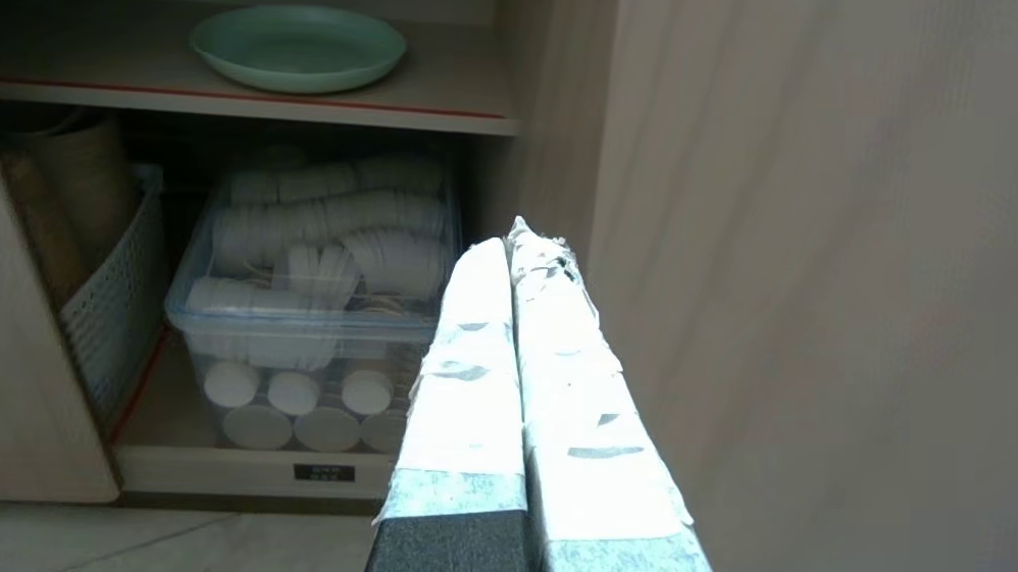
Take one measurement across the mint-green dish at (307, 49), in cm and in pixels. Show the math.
Real size ≈ 19.8 cm
Endpoints: (195, 49), (405, 49)
Size in pixels = 405 − 195 = 210 px
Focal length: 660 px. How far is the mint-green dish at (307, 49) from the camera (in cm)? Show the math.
Distance from the camera = focal length × real size ÷ size in pixels = 660 × 19.8 ÷ 210 = 62.2 cm
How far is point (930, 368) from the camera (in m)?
0.163
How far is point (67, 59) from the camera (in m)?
0.615
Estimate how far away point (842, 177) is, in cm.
18.7
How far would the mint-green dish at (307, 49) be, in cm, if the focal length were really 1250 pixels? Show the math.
Distance from the camera = focal length × real size ÷ size in pixels = 1250 × 19.8 ÷ 210 = 117.9 cm
